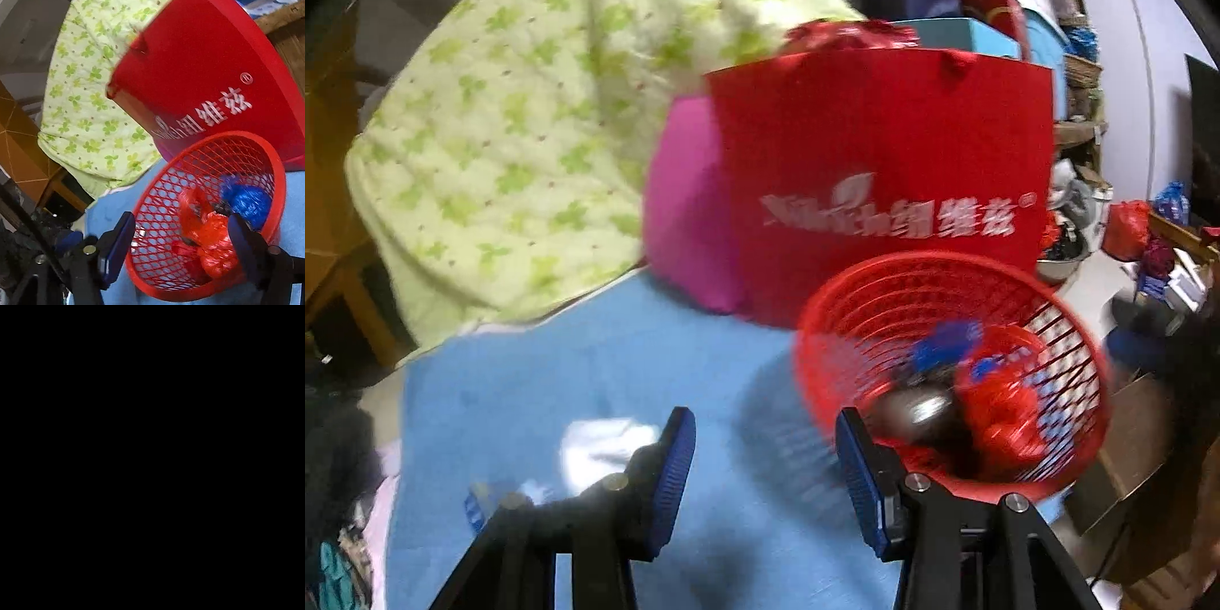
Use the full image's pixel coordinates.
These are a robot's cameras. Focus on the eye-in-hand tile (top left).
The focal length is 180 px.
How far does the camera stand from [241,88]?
19.1 centimetres

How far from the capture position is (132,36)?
2.089 feet

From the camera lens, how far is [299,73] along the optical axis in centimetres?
31.7

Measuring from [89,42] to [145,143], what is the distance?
841 millimetres

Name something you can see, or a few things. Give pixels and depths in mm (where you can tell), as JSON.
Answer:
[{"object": "crumpled red plastic bag", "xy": [213, 245]}, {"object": "red paper bag", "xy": [220, 79], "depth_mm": 196}, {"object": "blue plastic bag", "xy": [248, 203], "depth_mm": 210}, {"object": "red mesh basket", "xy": [278, 194]}]

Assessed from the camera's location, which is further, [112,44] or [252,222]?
[112,44]

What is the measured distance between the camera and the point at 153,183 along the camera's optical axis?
1.019 feet

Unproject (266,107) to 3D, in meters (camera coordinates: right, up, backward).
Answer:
(0.143, 0.061, -0.189)

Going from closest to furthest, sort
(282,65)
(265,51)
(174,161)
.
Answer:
(265,51)
(282,65)
(174,161)

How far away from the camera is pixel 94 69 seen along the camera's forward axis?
1.086 m

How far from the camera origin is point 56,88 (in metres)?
1.177

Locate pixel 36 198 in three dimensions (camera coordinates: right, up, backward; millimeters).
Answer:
(-1022, -365, -1260)

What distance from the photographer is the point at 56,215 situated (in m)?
1.242

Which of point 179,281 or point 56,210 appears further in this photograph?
point 56,210

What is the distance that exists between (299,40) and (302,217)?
446mm

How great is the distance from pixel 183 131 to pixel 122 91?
0.417 ft

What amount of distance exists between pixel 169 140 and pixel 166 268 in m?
0.253

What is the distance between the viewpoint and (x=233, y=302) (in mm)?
163
